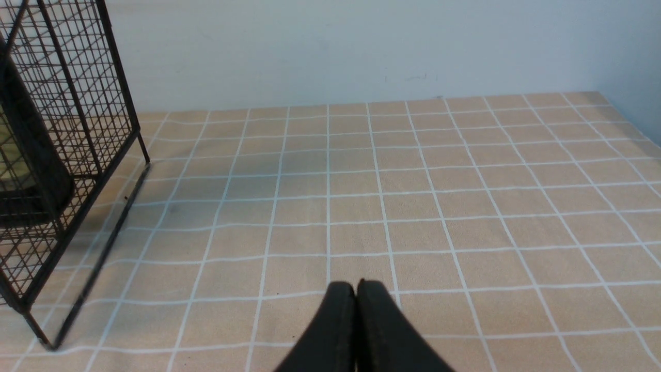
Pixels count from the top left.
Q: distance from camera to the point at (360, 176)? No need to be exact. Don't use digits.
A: Forty-five centimetres.
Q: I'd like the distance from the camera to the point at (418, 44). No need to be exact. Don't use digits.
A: Fifty-five centimetres.
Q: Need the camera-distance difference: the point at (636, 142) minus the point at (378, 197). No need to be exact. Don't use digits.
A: Seven centimetres.
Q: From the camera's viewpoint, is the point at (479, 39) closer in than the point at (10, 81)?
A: Nope.
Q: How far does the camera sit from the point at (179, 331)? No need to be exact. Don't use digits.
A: Thirty-one centimetres.
